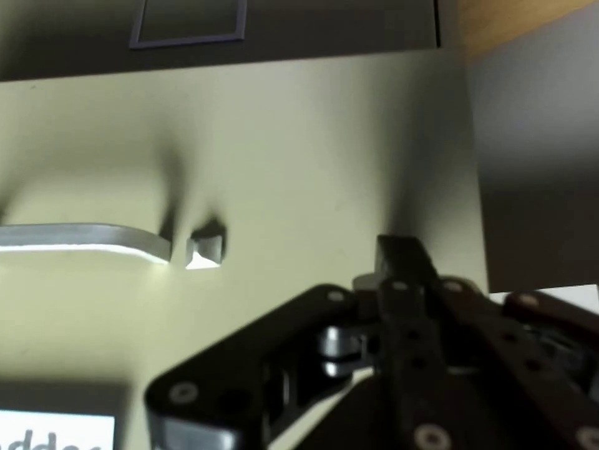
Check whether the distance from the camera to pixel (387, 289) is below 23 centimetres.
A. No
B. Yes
B. Yes
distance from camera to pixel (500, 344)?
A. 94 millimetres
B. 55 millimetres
A. 94 millimetres
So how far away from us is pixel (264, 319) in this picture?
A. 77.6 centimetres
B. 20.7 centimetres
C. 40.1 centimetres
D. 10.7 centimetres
D. 10.7 centimetres
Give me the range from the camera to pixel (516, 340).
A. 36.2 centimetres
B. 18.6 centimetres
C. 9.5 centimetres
C. 9.5 centimetres
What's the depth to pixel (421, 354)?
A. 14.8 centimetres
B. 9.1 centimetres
B. 9.1 centimetres
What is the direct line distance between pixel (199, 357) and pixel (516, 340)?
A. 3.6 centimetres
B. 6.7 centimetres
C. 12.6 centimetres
B. 6.7 centimetres
